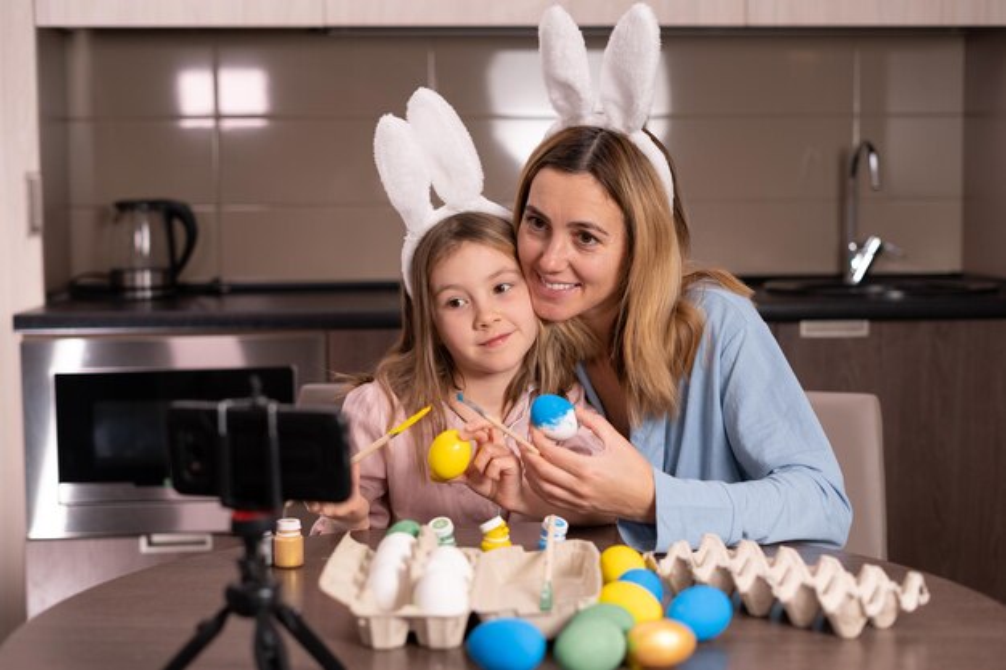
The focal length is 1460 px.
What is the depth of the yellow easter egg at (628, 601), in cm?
129.6
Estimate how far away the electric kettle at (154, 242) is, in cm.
338.5
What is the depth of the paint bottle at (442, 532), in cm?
152.5
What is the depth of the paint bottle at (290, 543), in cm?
157.3
